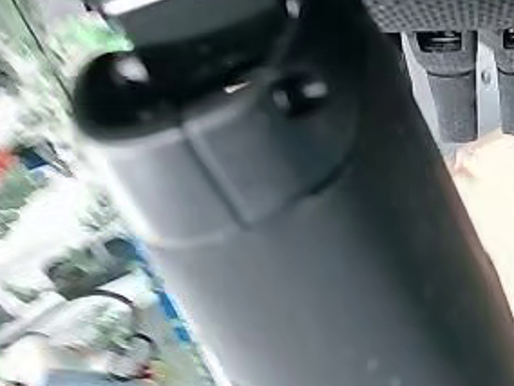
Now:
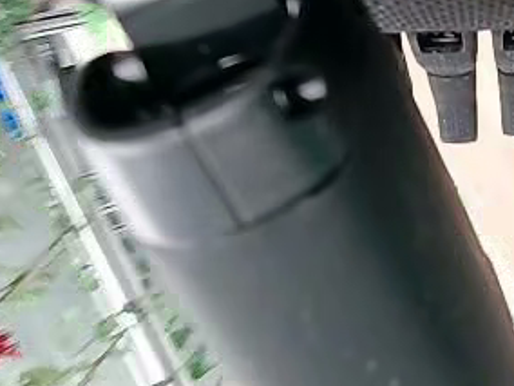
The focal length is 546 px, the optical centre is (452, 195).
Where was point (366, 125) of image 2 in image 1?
on the gripper
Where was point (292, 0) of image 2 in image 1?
on the gripper
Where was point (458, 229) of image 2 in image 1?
on the gripper
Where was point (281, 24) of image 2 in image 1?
on the gripper
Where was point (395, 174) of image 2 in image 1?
on the gripper
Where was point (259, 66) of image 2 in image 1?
on the gripper
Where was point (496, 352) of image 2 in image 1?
on the gripper
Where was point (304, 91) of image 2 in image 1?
on the gripper
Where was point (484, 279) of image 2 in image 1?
on the gripper
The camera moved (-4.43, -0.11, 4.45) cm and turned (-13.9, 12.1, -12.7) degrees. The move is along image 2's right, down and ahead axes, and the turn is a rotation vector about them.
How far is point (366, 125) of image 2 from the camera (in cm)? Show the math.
Same point in image 1: it moves with the camera, so can't triangulate
Depth by eye ≈ 6.0 cm
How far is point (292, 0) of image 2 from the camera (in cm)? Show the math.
Same point in image 1: it moves with the camera, so can't triangulate
Depth by eye ≈ 5.2 cm
